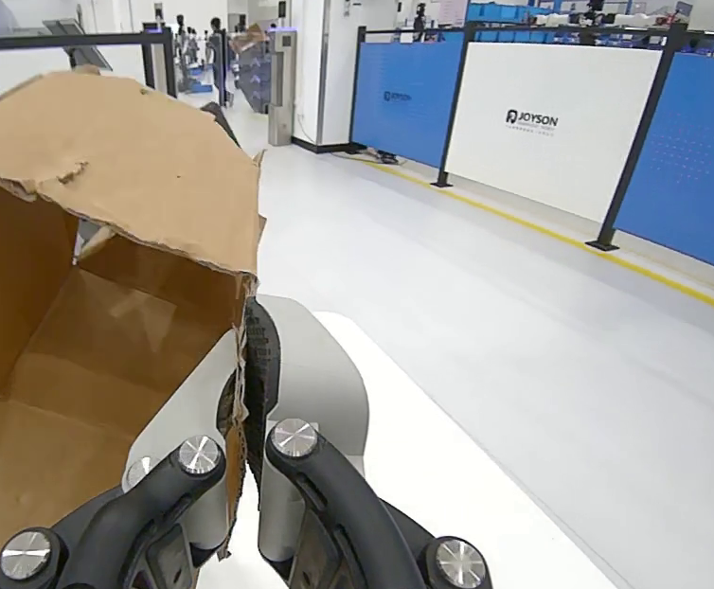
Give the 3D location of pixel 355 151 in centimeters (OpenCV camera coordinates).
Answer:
(-4.7, -131.9, 455.4)

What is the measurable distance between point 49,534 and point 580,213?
3.27 m

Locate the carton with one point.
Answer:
(60,293)

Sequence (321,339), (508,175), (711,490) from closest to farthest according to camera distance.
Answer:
(321,339) → (711,490) → (508,175)

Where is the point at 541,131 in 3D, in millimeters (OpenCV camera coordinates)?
(1094, -974, 3094)

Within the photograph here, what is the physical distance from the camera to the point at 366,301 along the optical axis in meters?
2.12

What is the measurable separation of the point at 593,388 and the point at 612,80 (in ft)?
6.01

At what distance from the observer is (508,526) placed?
1.409 feet

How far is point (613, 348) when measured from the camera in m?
1.98

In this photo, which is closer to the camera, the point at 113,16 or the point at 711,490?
the point at 711,490

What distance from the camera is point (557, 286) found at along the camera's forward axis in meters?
2.41

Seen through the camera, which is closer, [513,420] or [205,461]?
[205,461]

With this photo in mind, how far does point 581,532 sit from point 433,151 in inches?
121.33

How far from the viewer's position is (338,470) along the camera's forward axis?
0.08m

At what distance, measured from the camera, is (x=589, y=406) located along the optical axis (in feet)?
5.37

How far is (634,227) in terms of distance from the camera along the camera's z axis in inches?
109.12

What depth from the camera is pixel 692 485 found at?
4.548 ft

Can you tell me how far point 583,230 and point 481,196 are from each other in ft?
2.46
